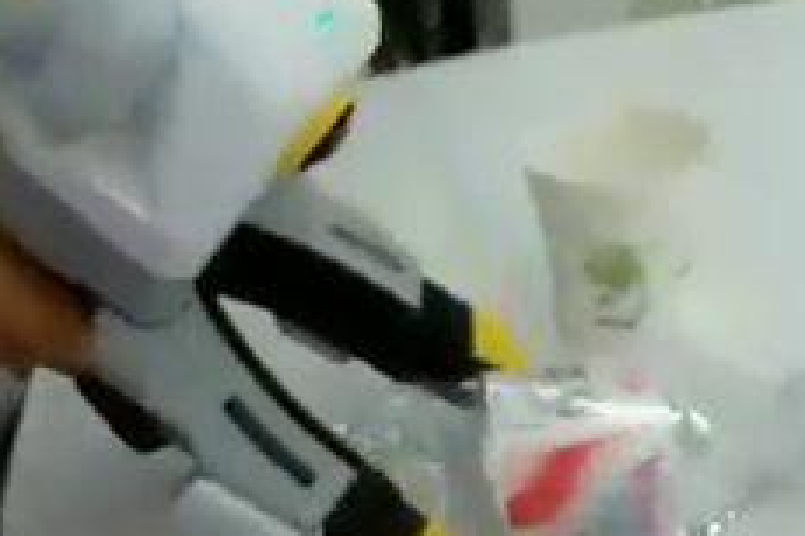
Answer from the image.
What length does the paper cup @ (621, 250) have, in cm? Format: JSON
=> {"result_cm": 8.4}
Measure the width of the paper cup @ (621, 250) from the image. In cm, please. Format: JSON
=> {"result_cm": 5.4}
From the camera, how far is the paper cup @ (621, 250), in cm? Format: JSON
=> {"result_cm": 25.7}
